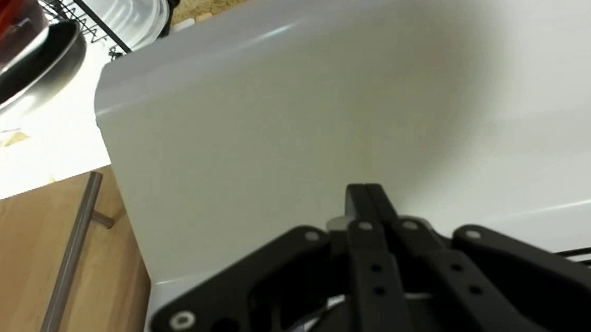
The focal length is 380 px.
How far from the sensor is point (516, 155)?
21.3 centimetres

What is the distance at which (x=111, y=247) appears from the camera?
1.185 feet

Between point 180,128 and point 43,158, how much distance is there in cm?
93.7

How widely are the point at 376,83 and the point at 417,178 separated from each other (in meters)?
0.07

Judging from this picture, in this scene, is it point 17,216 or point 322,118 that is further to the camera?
point 17,216

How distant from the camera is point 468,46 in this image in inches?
7.28

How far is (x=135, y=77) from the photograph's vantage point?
0.749 ft

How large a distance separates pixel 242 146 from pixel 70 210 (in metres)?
0.29

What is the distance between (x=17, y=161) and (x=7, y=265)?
84.2 centimetres

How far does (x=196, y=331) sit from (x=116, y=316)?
0.28m

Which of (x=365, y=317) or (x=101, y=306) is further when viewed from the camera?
(x=101, y=306)

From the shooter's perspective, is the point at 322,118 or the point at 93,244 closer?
the point at 322,118

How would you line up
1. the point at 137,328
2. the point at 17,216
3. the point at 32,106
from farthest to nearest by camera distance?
the point at 32,106, the point at 17,216, the point at 137,328

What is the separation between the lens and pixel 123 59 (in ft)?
0.79

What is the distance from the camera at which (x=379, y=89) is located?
0.659 feet

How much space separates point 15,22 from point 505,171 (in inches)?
24.61

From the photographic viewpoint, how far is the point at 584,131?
20.1cm

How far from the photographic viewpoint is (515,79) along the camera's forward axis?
191 mm

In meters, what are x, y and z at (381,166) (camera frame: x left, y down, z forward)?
(-0.051, 0.000, 0.227)

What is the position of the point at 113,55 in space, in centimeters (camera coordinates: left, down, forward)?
(31.5, -19.1, 67.3)

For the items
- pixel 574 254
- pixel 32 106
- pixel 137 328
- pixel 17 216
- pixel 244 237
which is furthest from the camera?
pixel 32 106

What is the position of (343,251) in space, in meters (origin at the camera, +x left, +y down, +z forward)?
(-0.015, 0.027, 0.121)

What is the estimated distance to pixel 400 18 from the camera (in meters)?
0.18
